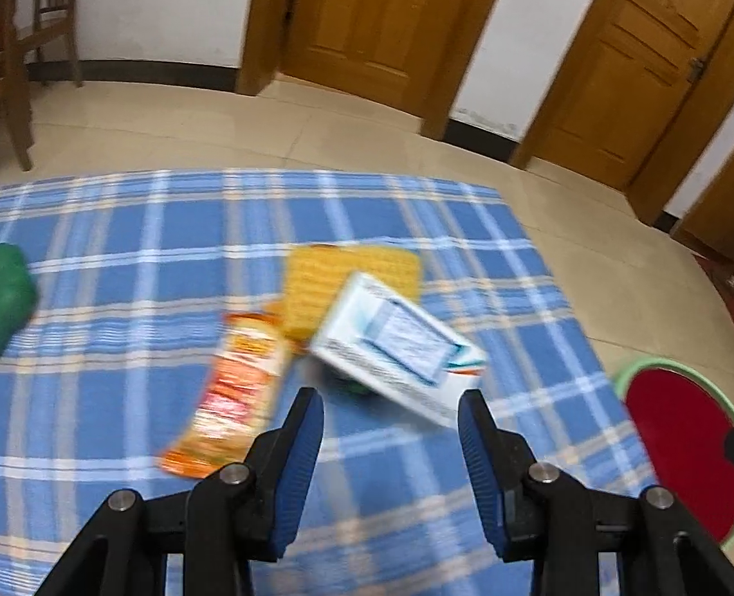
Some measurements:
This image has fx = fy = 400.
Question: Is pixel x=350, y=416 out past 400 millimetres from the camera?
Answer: no

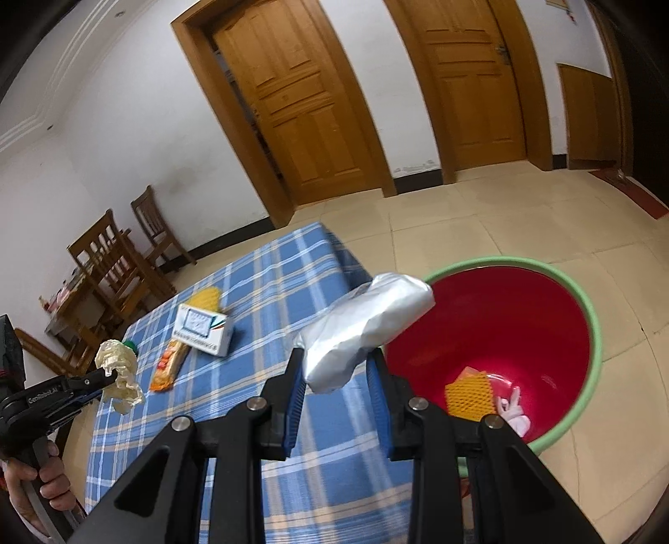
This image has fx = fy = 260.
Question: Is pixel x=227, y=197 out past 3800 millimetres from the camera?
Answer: no

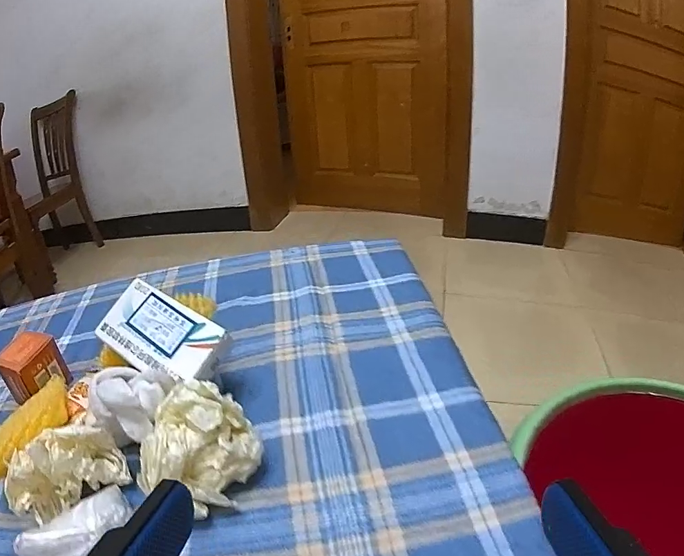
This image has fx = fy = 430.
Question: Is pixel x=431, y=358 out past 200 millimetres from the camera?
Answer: yes

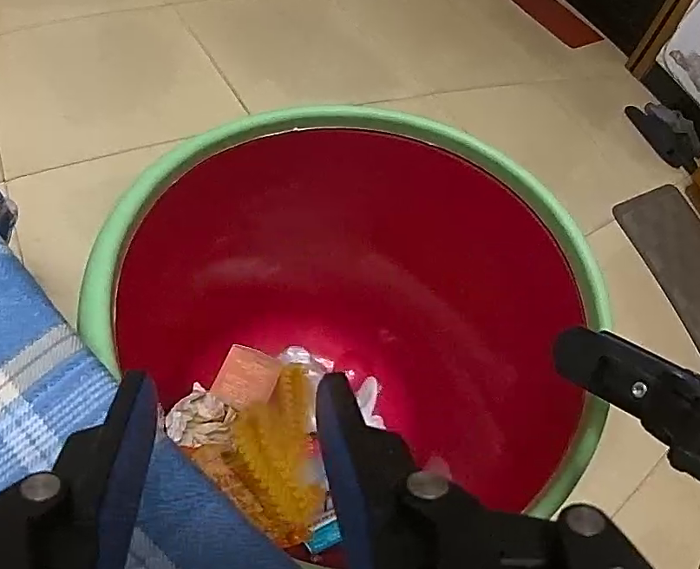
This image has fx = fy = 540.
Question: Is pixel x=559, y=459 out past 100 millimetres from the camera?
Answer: yes

